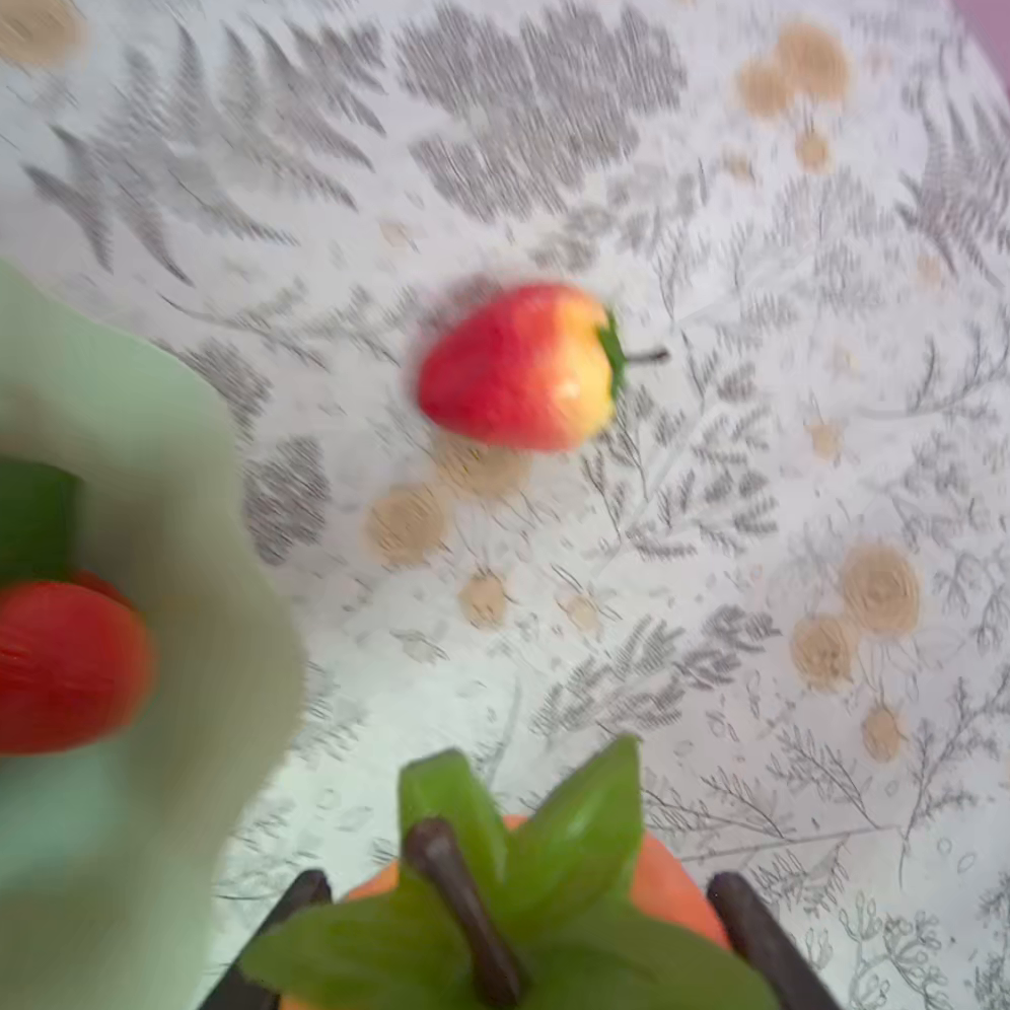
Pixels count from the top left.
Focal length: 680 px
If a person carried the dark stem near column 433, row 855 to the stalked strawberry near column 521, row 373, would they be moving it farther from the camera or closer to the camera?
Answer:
Farther
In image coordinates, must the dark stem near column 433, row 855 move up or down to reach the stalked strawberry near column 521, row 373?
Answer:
Up
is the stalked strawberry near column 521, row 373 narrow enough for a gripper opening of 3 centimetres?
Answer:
No
